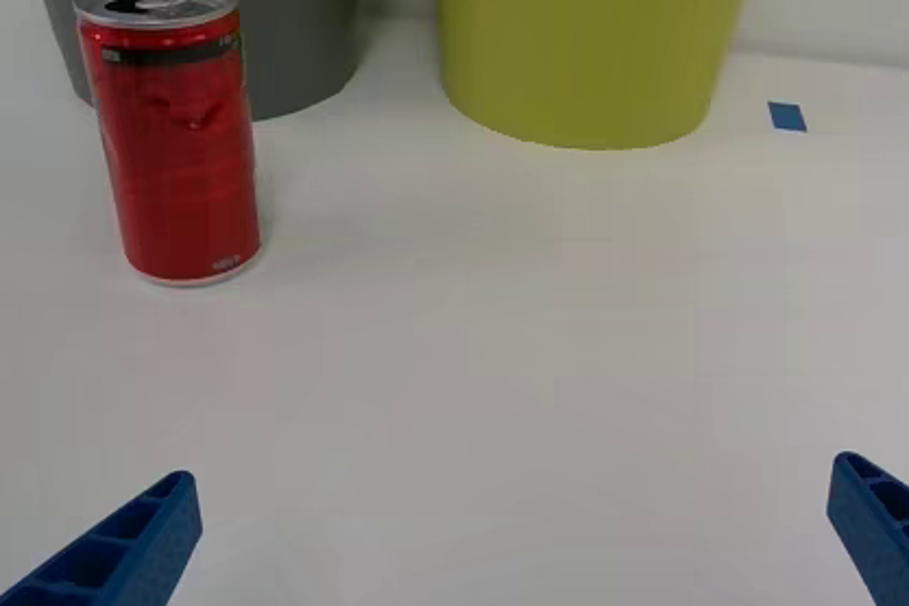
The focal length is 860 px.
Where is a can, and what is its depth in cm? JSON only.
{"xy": [168, 79], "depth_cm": 27.6}
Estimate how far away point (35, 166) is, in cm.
39.4
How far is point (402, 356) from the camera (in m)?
0.301
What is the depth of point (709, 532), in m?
0.247
